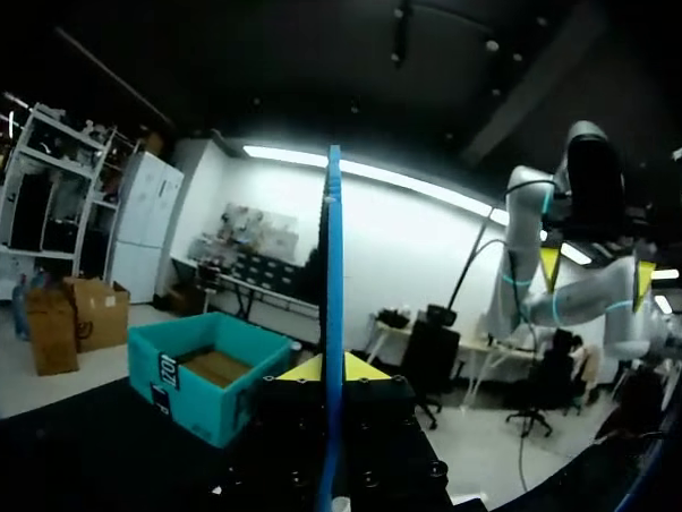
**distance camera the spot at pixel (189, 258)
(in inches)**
124.6 in

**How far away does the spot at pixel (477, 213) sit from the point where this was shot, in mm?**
3048 mm

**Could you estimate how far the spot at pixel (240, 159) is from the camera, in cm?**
350.5 cm

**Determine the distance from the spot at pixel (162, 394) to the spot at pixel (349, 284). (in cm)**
278.5 cm

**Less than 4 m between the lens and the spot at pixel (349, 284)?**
yes

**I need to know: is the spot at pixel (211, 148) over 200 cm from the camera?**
yes

